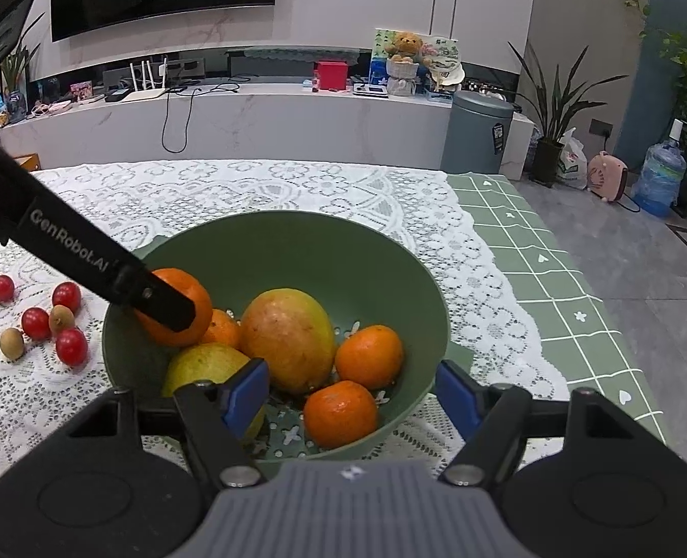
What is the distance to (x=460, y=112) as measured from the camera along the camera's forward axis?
1304 mm

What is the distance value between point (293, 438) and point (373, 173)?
1.383ft

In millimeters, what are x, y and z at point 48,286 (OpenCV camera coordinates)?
(-307, 8, 310)

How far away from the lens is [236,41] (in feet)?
4.81

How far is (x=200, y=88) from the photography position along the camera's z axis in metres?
1.48

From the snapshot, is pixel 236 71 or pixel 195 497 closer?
pixel 195 497

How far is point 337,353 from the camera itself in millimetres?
237

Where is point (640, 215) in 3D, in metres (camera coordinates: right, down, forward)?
(1.595, -0.339, 1.574)

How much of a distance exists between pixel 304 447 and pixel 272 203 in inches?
12.49

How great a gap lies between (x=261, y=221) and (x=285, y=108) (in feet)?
4.46

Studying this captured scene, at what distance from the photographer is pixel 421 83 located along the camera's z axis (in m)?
1.56

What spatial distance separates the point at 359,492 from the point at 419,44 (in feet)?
5.89

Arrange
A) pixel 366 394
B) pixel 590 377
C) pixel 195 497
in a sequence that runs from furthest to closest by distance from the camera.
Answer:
1. pixel 590 377
2. pixel 366 394
3. pixel 195 497

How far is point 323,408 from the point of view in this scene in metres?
0.20

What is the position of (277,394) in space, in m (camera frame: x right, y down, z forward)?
(-0.044, 0.076, 0.243)

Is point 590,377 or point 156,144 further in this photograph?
point 156,144

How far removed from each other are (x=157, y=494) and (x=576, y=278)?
1.446ft

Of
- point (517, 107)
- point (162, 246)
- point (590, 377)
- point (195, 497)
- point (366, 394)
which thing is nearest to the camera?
point (195, 497)

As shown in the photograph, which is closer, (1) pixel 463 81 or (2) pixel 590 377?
(2) pixel 590 377

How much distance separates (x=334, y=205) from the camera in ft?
1.52

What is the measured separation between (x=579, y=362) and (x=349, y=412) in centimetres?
22.0

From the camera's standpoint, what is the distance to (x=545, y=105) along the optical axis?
1.49 m

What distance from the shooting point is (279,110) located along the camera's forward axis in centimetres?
146.0
